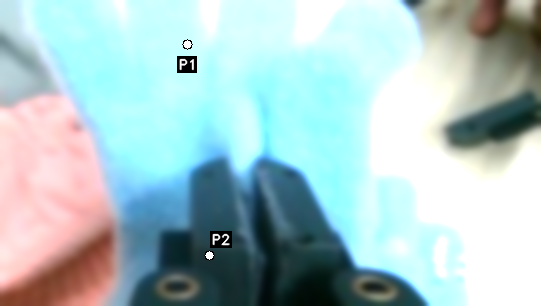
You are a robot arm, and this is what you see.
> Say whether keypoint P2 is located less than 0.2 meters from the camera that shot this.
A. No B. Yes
B
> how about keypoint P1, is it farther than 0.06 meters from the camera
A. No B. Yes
B
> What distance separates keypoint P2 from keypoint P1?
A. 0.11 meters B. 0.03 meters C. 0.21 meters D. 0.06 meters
D
